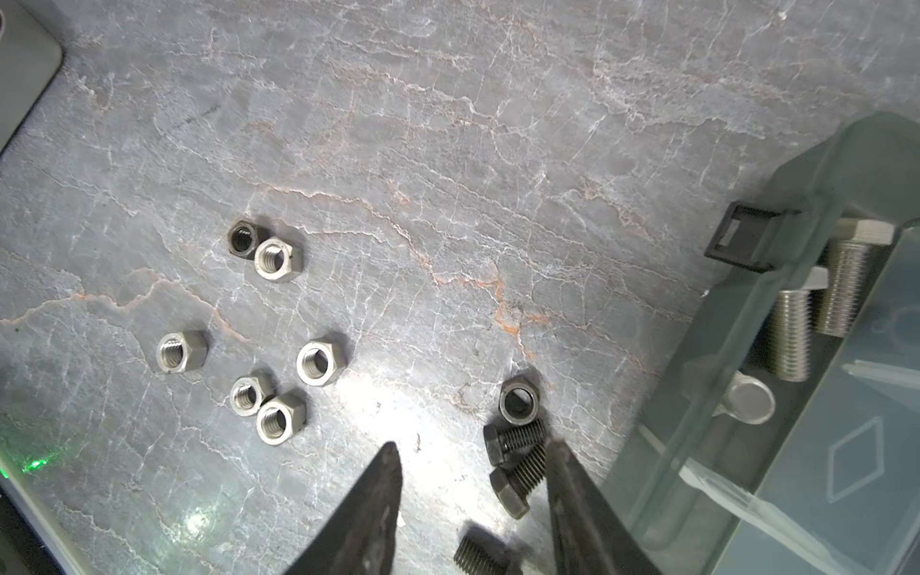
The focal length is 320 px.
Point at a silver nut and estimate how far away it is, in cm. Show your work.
Position in the image: (183, 346)
Endpoints: (178, 332), (184, 371)
Size in pixels = √((184 - 178)² + (371 - 332)²) = 39 px
Physical size ≈ 2.3 cm
Distance from the camera = focal length × physical size / size in pixels = 320 × 2.3 / 39 = 18.9 cm
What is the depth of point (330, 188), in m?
0.204
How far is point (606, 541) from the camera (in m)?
0.063
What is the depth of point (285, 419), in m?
0.197
